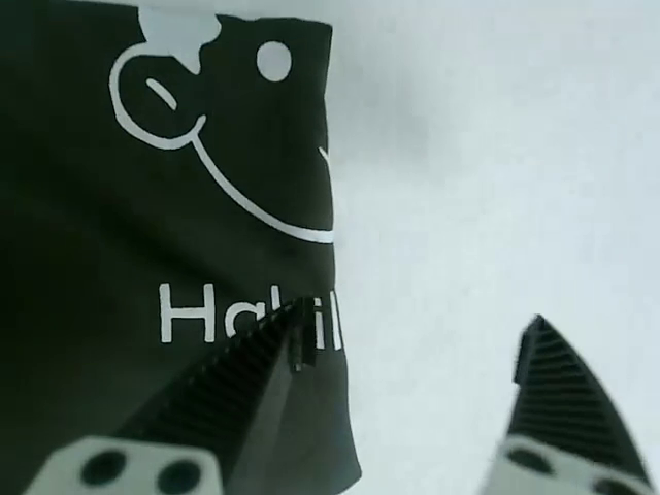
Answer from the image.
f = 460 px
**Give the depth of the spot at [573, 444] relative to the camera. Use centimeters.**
8.1 cm.

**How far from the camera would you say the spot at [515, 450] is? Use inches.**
3.0 in.

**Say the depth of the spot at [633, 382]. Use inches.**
8.2 in.

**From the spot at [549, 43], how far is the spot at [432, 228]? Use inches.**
3.1 in.

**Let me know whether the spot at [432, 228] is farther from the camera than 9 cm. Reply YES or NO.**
YES.

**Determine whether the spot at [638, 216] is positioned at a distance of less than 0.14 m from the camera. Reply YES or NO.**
NO.

